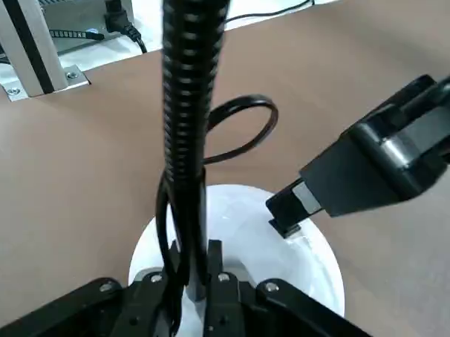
remaining stroke from the jaw tips to the metal post at (18, 36) (cm)	12.2
the metal post at (18, 36) alignment move from the gripper axis (cm; positive means right and up)	(-17.2, 15.2)
